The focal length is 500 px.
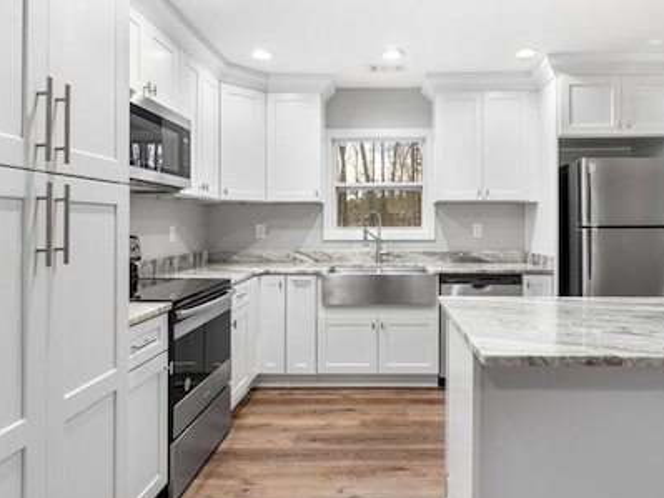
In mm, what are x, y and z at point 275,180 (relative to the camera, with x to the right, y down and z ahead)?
(-434, -551, 4093)

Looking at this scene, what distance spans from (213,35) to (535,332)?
110 inches

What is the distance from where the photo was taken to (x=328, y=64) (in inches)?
146

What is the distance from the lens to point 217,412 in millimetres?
2820

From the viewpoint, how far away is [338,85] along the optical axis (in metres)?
4.27

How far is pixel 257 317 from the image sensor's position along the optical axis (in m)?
3.76

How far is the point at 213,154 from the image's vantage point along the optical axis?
3.73 metres

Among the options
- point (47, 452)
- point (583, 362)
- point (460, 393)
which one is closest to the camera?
point (583, 362)

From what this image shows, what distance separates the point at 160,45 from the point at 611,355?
8.96ft

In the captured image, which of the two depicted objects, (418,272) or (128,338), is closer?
(128,338)

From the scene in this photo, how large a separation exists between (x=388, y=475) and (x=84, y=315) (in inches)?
64.2

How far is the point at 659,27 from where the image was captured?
278cm

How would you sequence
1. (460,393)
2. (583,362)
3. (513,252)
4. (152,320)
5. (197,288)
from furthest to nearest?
(513,252)
(197,288)
(152,320)
(460,393)
(583,362)

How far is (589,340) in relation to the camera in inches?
50.1

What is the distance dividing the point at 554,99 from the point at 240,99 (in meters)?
2.36

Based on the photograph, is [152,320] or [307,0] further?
[307,0]

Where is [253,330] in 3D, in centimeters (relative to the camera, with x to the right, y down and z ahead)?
(-53, 57, 368)

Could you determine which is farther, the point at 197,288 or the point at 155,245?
the point at 155,245

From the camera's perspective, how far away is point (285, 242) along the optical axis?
4.46 meters

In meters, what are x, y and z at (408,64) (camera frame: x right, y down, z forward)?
(0.57, -1.37, 3.62)

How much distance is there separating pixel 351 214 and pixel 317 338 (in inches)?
48.2

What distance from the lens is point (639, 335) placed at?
51.6 inches

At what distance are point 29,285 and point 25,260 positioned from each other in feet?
0.20
